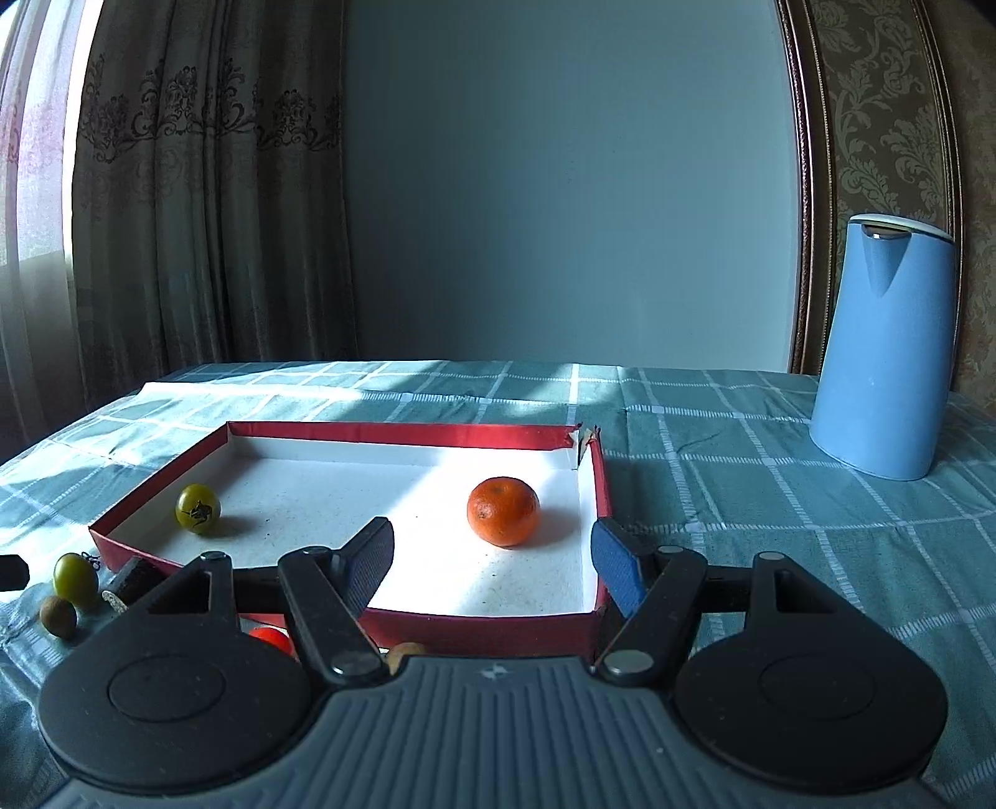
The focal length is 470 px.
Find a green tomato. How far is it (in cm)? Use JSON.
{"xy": [198, 509], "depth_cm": 26.2}
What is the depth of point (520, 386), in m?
0.543
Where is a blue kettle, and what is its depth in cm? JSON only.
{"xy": [884, 349], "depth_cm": 29.0}
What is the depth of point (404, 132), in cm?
111.0
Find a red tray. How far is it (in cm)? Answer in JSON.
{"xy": [486, 623], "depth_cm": 17.5}
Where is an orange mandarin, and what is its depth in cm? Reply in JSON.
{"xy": [503, 512], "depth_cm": 25.9}
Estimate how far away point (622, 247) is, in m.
0.990
